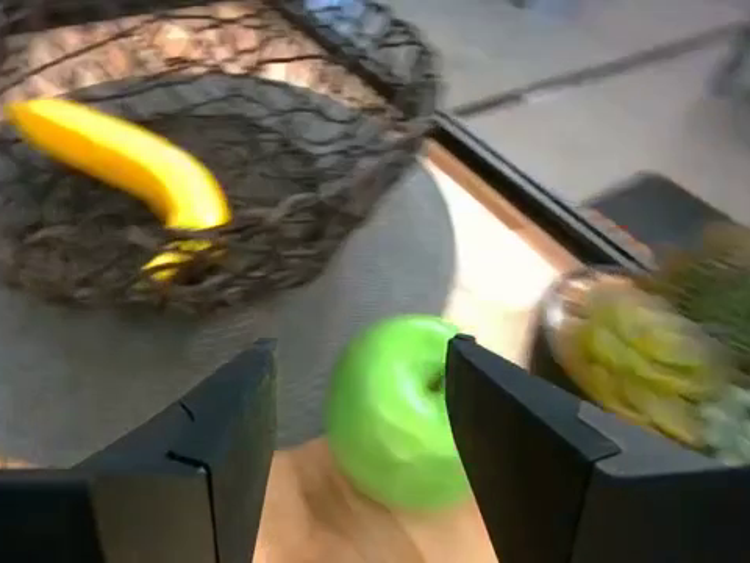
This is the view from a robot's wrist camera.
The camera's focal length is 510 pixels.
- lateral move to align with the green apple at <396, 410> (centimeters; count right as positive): 1.6
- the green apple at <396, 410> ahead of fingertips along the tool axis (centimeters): 6.8
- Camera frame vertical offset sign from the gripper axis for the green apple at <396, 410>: down
